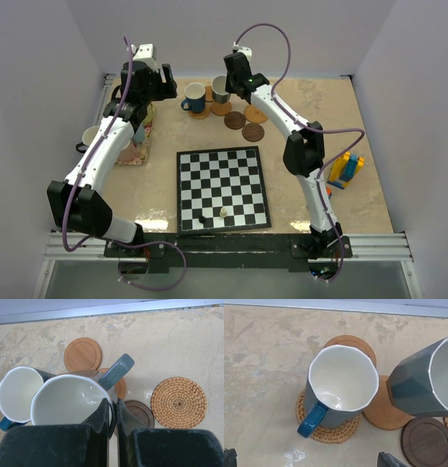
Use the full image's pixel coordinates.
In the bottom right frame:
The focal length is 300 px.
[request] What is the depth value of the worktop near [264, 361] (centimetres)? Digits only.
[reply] 46
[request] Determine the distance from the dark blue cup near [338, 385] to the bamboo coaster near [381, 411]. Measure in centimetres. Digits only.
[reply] 9
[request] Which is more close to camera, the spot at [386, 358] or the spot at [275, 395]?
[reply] spot at [275, 395]
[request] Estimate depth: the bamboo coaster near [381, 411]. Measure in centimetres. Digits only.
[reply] 47
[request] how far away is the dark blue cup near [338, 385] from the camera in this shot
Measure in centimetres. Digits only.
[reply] 42
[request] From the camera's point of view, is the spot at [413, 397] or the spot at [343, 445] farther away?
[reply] spot at [343, 445]
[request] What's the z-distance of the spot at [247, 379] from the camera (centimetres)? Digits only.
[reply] 44
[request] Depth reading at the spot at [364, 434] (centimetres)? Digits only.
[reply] 45
